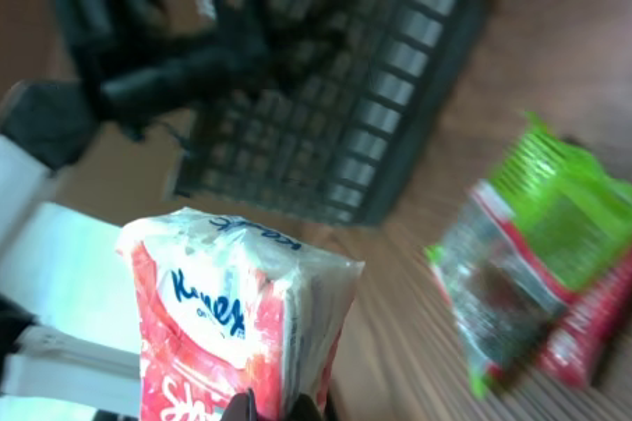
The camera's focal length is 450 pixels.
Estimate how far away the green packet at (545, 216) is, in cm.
30.1
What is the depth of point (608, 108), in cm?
30.6
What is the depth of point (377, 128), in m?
0.565
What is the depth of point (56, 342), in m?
0.467
